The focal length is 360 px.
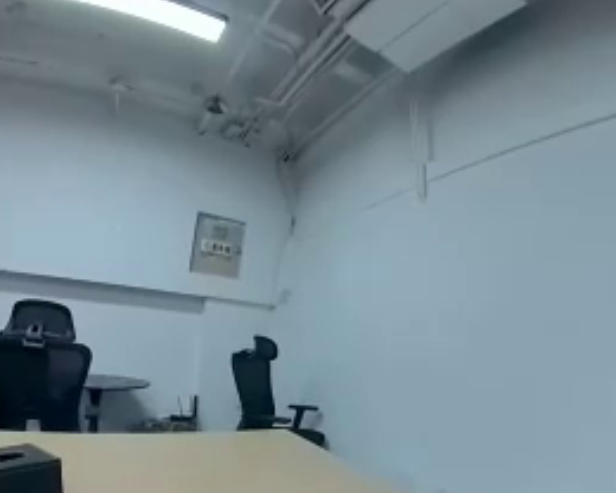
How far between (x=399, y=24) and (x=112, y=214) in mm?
2491

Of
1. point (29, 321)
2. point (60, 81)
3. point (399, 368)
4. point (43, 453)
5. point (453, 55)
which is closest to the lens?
point (43, 453)

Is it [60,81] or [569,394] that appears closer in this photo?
[569,394]

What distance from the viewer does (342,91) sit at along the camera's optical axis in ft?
9.933

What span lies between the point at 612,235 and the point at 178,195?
3116 mm

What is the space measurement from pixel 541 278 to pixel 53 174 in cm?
344.0

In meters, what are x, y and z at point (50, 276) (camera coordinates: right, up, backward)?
(-2.033, -0.136, -2.586)

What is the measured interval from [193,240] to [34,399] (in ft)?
6.468

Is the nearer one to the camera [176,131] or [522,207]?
[522,207]

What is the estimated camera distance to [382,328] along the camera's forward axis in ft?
6.969

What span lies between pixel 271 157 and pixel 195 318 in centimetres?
175.0

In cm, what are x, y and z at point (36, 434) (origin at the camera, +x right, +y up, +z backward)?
(-83.4, -50.2, -84.7)

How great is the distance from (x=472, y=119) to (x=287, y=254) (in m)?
2.111

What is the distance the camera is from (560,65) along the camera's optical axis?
1.488m

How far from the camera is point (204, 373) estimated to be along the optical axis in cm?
299.0

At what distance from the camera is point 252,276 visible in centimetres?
336.8

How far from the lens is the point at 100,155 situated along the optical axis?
2939mm

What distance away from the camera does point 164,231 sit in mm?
3079

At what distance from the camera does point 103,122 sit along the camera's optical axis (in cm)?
299.2

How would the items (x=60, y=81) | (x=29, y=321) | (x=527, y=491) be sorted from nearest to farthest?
(x=527, y=491), (x=29, y=321), (x=60, y=81)

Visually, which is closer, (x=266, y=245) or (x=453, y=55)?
(x=453, y=55)

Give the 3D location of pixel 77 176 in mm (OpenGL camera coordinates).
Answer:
(-1890, 646, -2817)

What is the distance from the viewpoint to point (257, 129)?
342.3 cm
